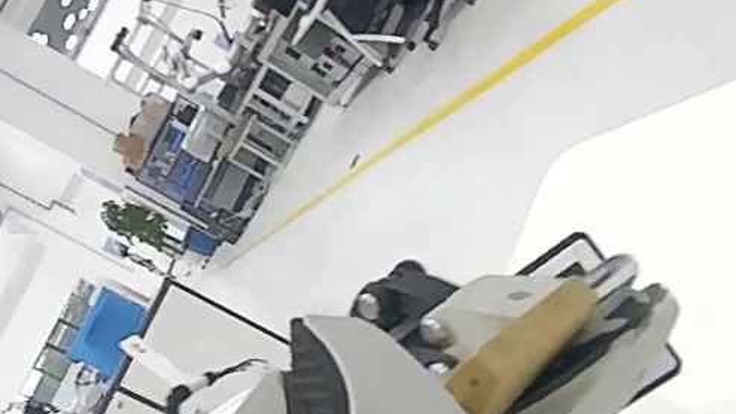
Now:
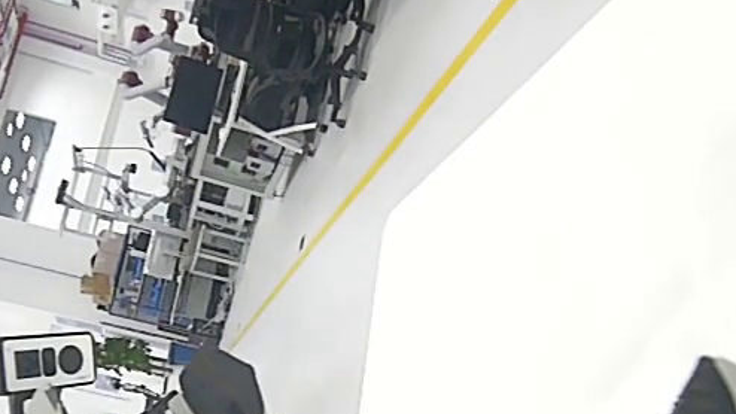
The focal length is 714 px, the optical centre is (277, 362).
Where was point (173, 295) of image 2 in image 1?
[205, 178]
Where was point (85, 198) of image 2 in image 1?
[141, 53]
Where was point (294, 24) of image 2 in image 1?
out of view
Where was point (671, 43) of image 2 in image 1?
out of view
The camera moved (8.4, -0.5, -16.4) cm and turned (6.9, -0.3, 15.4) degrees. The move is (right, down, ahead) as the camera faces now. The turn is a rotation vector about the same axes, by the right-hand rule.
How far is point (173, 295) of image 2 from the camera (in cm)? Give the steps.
In image 1: (205, 178)
Lens distortion: small
Without the rotation = (205, 178) rotated by (-6.9, 0.3, -15.4) degrees = (176, 291)
Disparity in y = 291 − 295 = -4 px, too small to triangulate
Estimated depth ≈ 674.0 cm
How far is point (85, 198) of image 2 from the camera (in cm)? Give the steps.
In image 1: (141, 53)
Lens distortion: small
Without the rotation = (141, 53) rotated by (-6.9, 0.3, -15.4) degrees = (87, 194)
Disparity in y = 194 − 198 = -4 px, too small to triangulate
Estimated depth ≈ 719.5 cm
